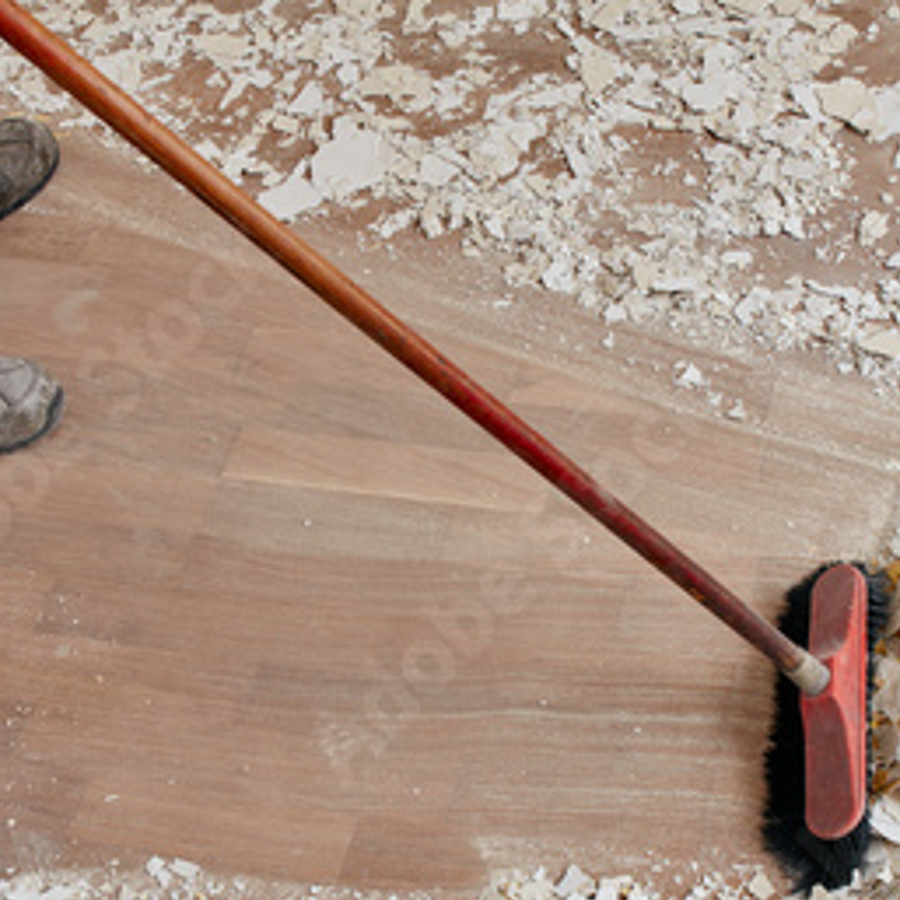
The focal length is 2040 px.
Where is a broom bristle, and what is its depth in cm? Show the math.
Pixel: (793, 758)
Opposite edges: (803, 887), (828, 565)
Span in the image = √((828 − 803)² + (887 − 565)²) = 323 px
Physical span ≈ 30.3 cm
Distance = focal length × physical span ÷ span in the image = 2040 × 30.3 ÷ 323 = 191.4 cm
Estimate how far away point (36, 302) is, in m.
2.357
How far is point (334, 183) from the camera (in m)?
2.452
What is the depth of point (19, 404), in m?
2.196
